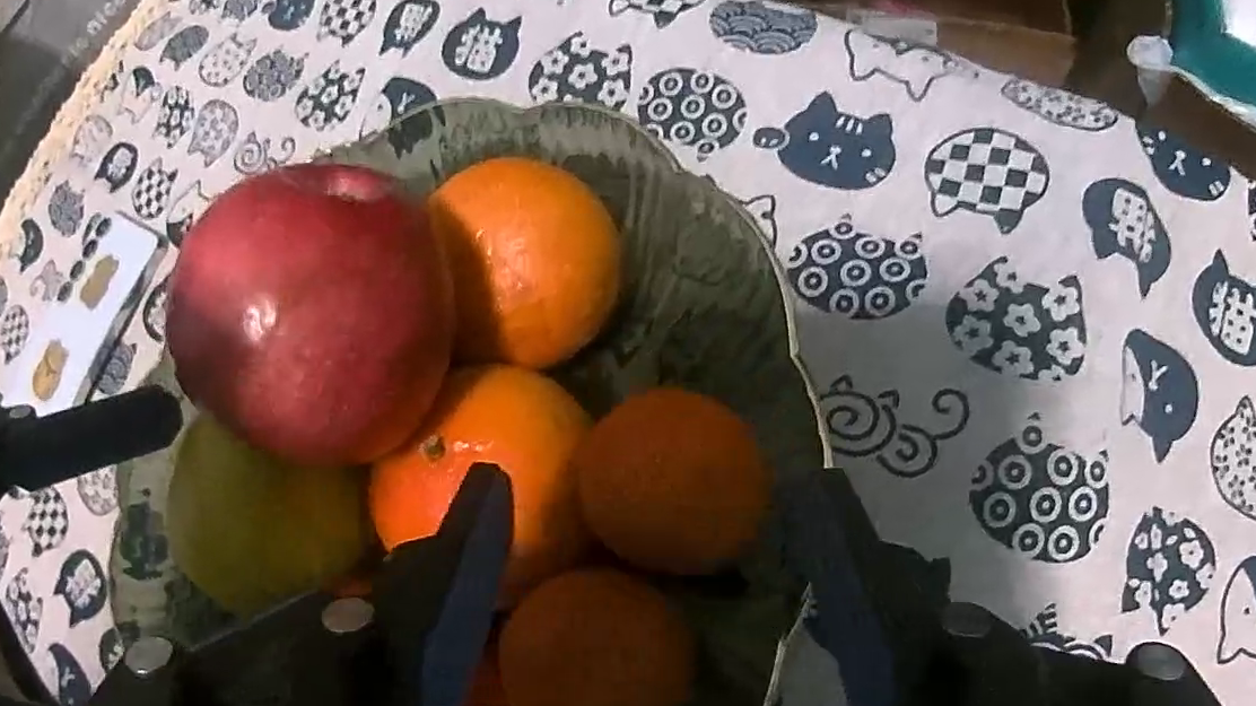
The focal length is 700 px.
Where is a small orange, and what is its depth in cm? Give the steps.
Position in the image: (529, 241)
Endpoints: (511, 157), (551, 366)
Span in the image = √((551 - 511)² + (366 - 157)²) = 213 px
Actual span ≈ 5.8 cm
Distance from the camera = focal length × actual span / span in the image = 700 × 5.8 / 213 = 19.1 cm
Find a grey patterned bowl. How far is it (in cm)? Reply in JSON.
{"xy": [705, 312], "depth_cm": 20.7}
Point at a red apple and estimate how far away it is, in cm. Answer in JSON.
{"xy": [310, 297], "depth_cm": 12.3}
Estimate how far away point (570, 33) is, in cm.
25.9
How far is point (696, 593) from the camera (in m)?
0.17
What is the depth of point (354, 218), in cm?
13.2
